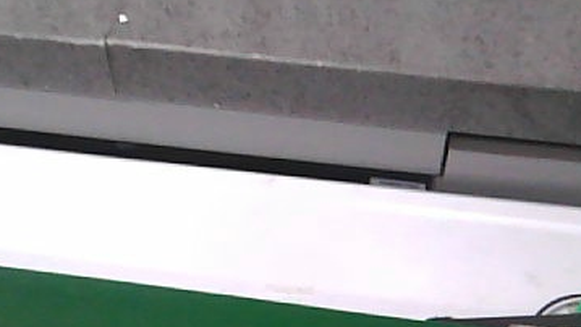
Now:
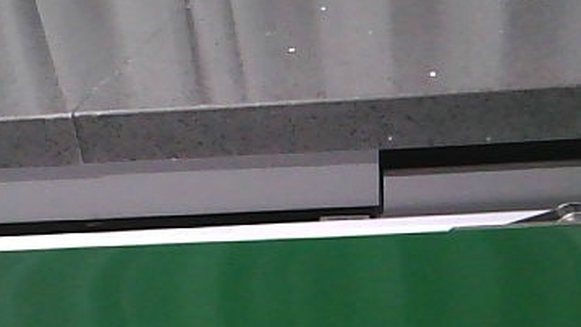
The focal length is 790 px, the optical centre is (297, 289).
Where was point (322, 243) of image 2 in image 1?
[367, 319]
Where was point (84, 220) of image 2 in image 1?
[114, 140]
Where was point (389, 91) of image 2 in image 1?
[473, 68]
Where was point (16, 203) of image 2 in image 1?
[40, 112]
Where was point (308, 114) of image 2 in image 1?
[374, 84]
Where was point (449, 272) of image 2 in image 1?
out of view
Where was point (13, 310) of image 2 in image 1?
out of view
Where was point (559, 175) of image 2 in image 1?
out of view
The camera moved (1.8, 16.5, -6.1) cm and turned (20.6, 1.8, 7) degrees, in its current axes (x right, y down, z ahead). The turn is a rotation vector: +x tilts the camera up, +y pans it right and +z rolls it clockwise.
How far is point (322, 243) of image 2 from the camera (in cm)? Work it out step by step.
In image 1: (367, 319)
Lens distortion: small
With the camera's turn undone = (367, 319) rotated by (-20.6, -1.8, -7) degrees = (368, 611)
Parallax in y = 611 - 243 = 368 px
Pixels from centre = 611 - 289 = 322 px
Depth = (focal length * move down - pixels from centre * move ahead) / parallax = (790 * 16.5 - 322 * (-6.1)) / 368 = (13035 - (-1964.2)) / 368 = 14999.2 / 368 = 40.8 cm
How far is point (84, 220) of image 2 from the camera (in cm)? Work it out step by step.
In image 1: (114, 140)
Lens distortion: small
With the camera's turn undone = (114, 140) rotated by (-20.6, -1.8, -7) degrees = (88, 452)
Parallax in y = 452 - 220 = 232 px
Pixels from centre = 452 - 289 = 163 px
Depth = (focal length * move down - pixels from centre * move ahead) / parallax = (790 * 16.5 - 163 * (-6.1)) / 232 = (13035 - (-994.3)) / 232 = 14029.3 / 232 = 60.5 cm
